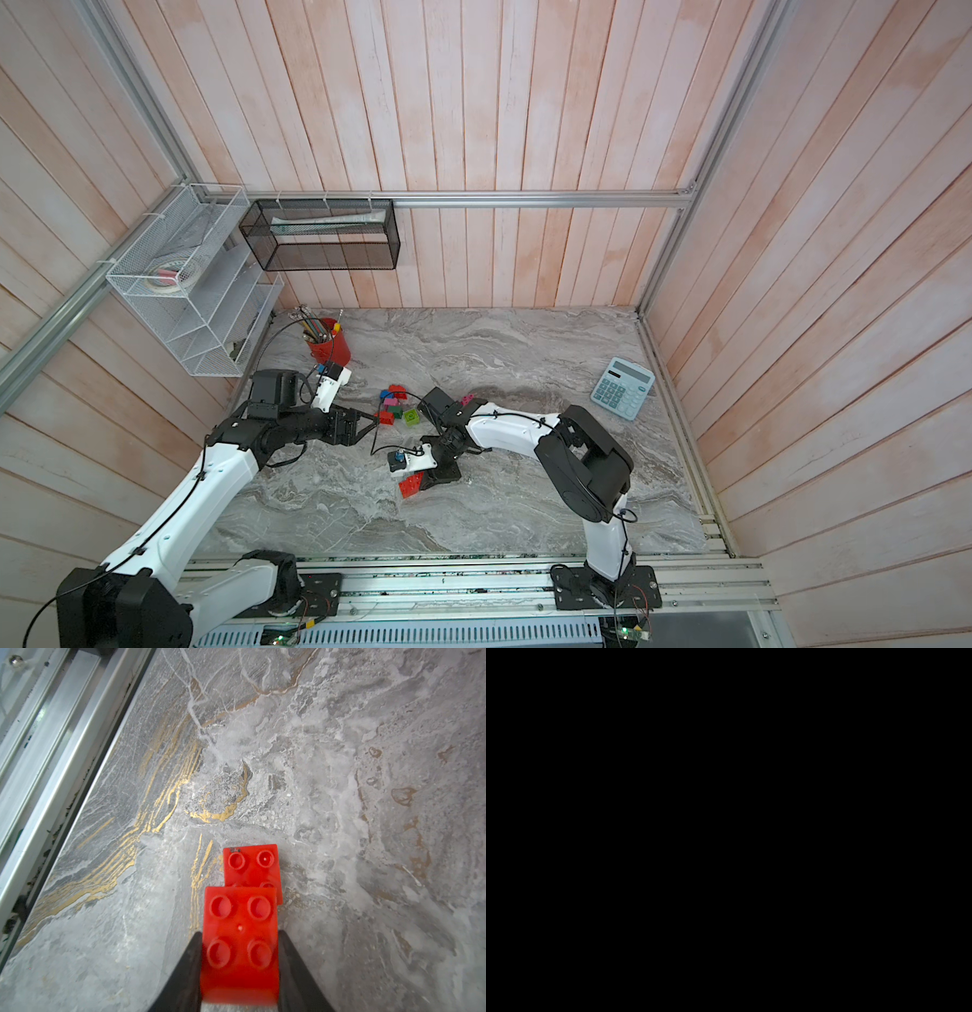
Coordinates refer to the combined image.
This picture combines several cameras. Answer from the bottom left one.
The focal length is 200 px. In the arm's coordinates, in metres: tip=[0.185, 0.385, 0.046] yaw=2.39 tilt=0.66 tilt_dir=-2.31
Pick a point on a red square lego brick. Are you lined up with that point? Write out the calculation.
Red square lego brick: pixel (238, 915)
Spot straight below the gripper: (242, 943)
Error right in the image: about -0.001 m
Error up in the image: about 0.014 m
Image right, in the arm's axes = (cos(yaw), sin(yaw)) = (cos(2.39), sin(2.39)) = (-0.731, 0.683)
Image up, in the arm's axes = (-sin(yaw), cos(yaw)) = (-0.683, -0.731)
Move = error right * image right + error up * image up = -0.001 * (-0.731, 0.683) + 0.014 * (-0.683, -0.731) = (-0.009, -0.011) m
Goal = tip + move = (0.185, 0.385) + (-0.009, -0.011) = (0.176, 0.374) m
Length of the move = sqrt((-0.009)^2 + (-0.011)^2) = 0.014 m
Lined up (within 0.02 m)? 0.014 < 0.02, so yes
